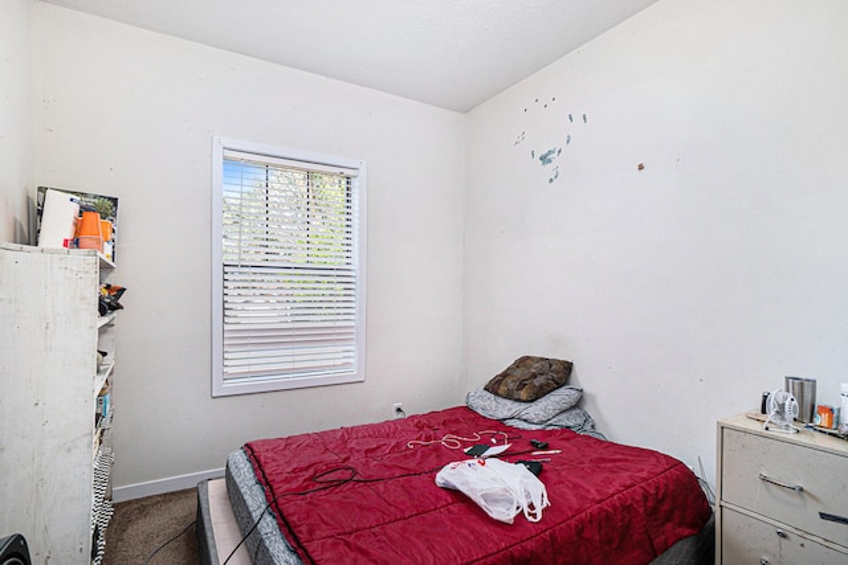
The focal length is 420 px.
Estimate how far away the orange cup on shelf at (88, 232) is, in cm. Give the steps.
Endpoints: (91, 211), (89, 249)
Physical size ~ 17.6 cm
Apparent size = sqrt((91 - 89)**2 + (249 - 211)**2) = 38 px
Depth = focal length * physical size / apparent size = 420 * 17.6 / 38 = 194.5 cm
